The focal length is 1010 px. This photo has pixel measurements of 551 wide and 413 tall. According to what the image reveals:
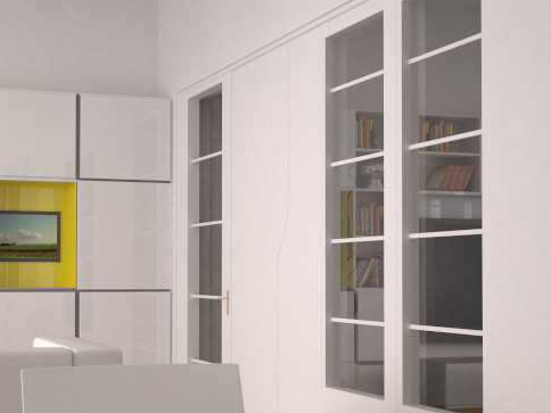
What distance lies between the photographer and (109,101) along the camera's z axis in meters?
7.56

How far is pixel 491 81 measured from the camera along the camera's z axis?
411 centimetres

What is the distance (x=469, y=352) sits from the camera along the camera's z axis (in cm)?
425

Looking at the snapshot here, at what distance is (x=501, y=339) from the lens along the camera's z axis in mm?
3992

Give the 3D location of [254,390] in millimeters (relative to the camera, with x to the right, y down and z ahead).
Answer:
(-129, 1131, 6169)

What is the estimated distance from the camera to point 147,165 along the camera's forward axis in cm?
765

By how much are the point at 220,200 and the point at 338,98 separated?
251 centimetres

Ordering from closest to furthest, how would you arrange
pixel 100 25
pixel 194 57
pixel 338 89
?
1. pixel 338 89
2. pixel 194 57
3. pixel 100 25

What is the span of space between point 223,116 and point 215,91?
0.45 meters

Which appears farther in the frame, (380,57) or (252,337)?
(252,337)

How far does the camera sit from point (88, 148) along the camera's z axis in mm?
7467

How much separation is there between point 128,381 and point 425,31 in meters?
2.95

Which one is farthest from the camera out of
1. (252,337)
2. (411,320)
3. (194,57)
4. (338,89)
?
(194,57)

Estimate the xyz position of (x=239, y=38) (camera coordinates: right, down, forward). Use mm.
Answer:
(-235, -1079, 6545)

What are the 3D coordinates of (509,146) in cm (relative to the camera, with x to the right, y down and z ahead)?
(88, -23, 399)

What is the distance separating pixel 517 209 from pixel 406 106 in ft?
3.20

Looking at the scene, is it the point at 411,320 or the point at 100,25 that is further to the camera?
the point at 100,25

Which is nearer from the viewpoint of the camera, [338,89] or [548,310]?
[548,310]

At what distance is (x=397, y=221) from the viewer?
471 cm

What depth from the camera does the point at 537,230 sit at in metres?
3.82

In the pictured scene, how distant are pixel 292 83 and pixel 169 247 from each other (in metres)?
2.31

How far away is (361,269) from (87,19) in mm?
3857

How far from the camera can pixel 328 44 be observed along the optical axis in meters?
5.45
